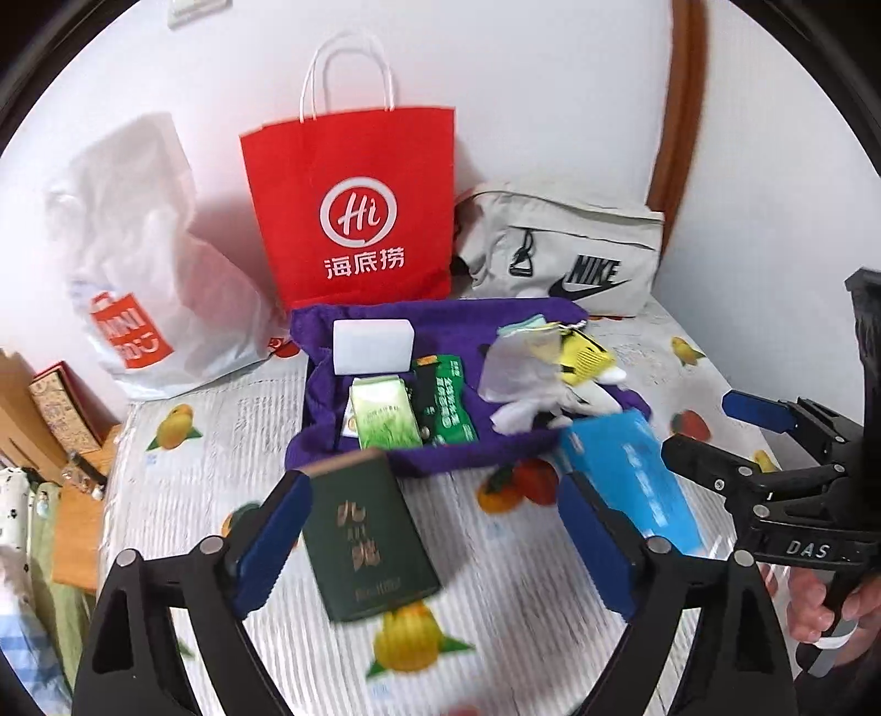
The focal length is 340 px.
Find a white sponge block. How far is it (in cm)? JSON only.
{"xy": [368, 346], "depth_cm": 33.8}
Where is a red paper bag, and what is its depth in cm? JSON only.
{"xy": [353, 192], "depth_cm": 31.5}
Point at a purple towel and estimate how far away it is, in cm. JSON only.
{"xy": [447, 326], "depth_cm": 43.2}
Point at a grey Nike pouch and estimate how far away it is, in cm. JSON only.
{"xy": [527, 239], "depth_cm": 40.4}
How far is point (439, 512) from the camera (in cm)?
28.5
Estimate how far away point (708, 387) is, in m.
0.39
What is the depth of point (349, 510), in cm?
22.0
